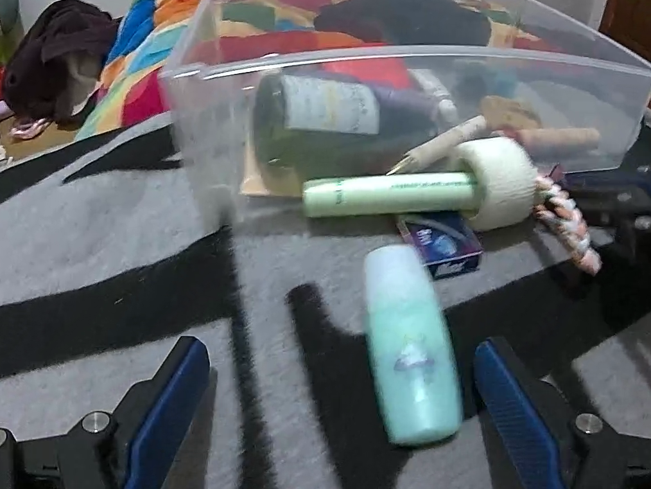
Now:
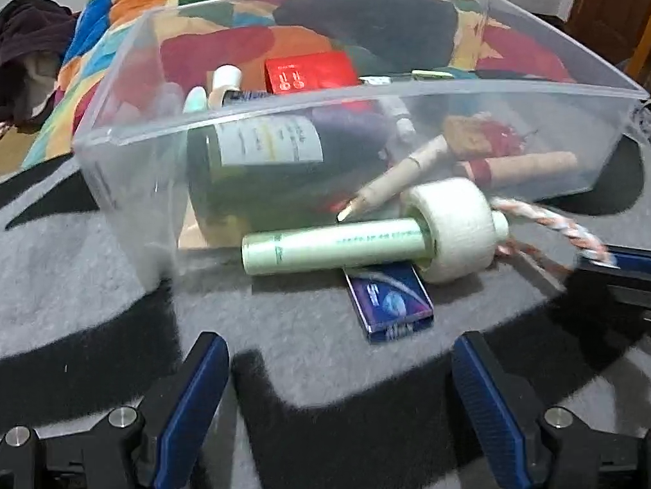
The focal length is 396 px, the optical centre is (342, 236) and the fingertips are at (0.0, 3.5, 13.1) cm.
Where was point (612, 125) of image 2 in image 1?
[634, 118]
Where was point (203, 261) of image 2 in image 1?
[262, 209]
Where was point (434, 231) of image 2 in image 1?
[481, 179]
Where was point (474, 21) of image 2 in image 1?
[505, 32]
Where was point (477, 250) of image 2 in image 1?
[520, 202]
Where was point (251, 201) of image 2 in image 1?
[312, 155]
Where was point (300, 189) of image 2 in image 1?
[357, 146]
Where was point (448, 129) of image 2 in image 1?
[486, 107]
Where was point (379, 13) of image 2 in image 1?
[419, 14]
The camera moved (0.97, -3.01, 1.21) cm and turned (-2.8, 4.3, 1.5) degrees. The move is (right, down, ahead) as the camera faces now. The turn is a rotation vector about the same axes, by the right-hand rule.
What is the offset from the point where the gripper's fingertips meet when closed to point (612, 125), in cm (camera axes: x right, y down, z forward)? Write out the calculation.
Same point in image 1: (634, 118)
Lens distortion: too large to triangulate
Depth by eye ≈ 16.7 cm
Right of the camera ≈ 14.3 cm
Down from the camera ≈ -5.9 cm
From the fingertips = (right, down, depth) − fingertips = (14.3, -5.9, 16.7) − (0.0, 3.5, 13.1) = (14.3, -9.4, 3.6) cm
Would closing now pinch that exact spot? no
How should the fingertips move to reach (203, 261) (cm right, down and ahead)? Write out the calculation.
Same point in image 1: (262, 209)
Lens distortion: small
With the camera's turn undone = (262, 209) rotated by (2.8, -4.3, -1.5) degrees = (229, 191)
Shift in y = 191 − 261 = -70 px
Pixels from centre = 191 − 236 = -45 px
Depth = (focal length × move down − pixels from centre × move ahead) ÷ shift = (396 × (-3.01) − (-45) × 1.21) ÷ (-70) = (-1191.96 − (-54.45)) ÷ (-70) = -1137.51 ÷ (-70) = 16.3 cm
Right of the camera ≈ -6.0 cm
Down from the camera ≈ 1.0 cm
From the fingertips = (right, down, depth) − fingertips = (-6.0, 1.0, 16.3) − (0.0, 3.5, 13.1) = (-6.0, -2.5, 3.2) cm
Would closing now pinch that exact spot? no
